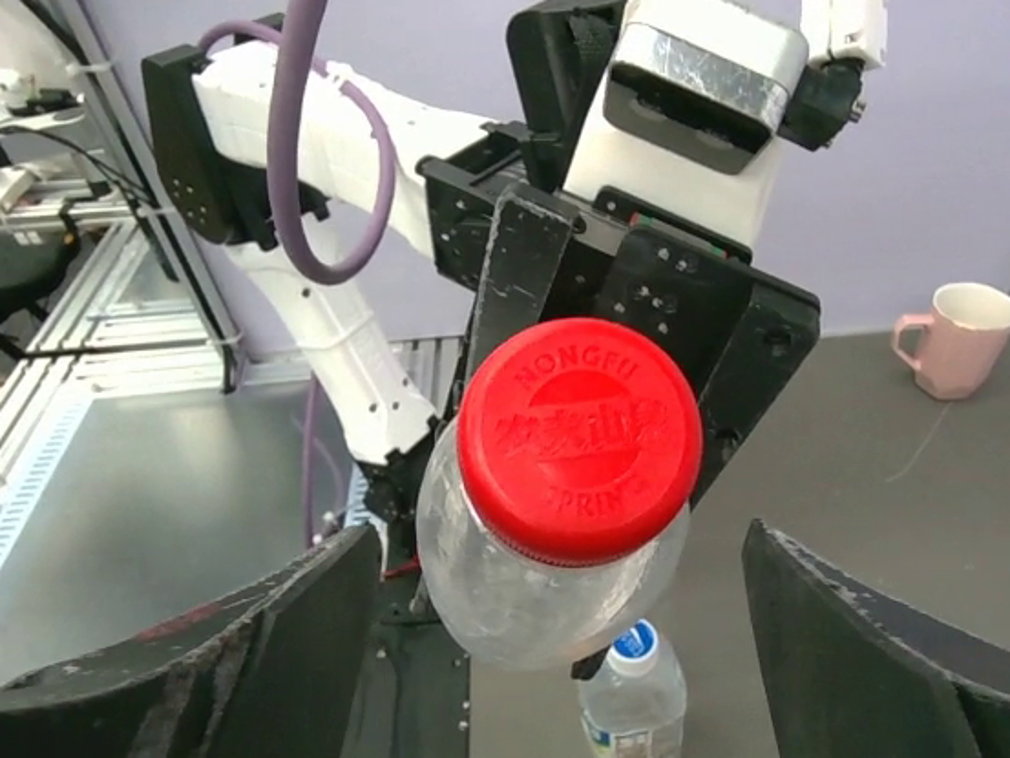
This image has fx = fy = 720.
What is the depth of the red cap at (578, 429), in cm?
9.4
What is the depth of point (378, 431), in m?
0.565
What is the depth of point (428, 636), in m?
0.632
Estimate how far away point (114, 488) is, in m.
0.771
